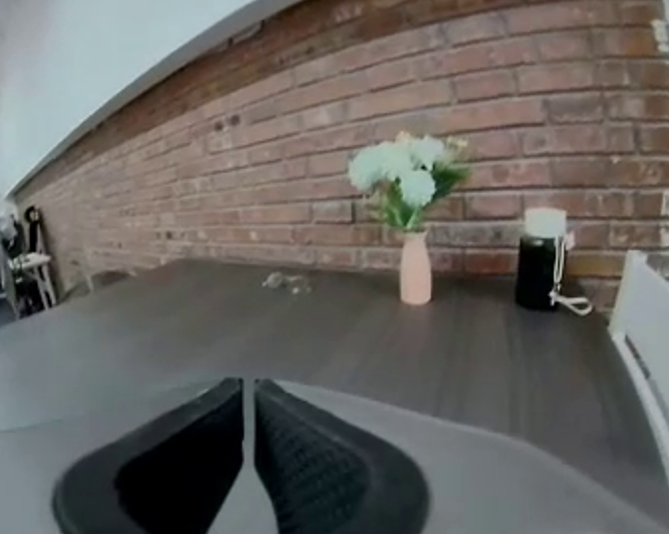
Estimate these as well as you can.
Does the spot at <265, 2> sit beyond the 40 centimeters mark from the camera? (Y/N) Y
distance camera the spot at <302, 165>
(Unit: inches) 29.2 inches
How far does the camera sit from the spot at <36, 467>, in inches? 7.8 inches
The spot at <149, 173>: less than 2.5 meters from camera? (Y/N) Y
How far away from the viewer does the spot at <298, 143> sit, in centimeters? 72.4 centimeters
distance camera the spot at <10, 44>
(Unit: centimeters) 115.0 centimeters
